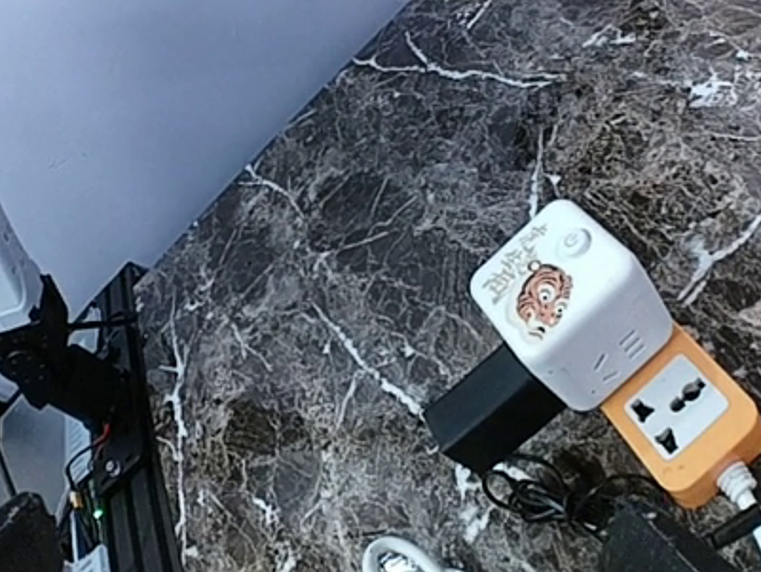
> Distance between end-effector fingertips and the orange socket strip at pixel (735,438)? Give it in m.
0.190m
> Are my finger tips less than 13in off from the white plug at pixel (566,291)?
yes
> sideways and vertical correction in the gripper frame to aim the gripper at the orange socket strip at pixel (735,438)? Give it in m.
right: 0.151m, down: 0.076m
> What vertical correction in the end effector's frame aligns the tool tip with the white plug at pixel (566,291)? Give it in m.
down: 0.036m
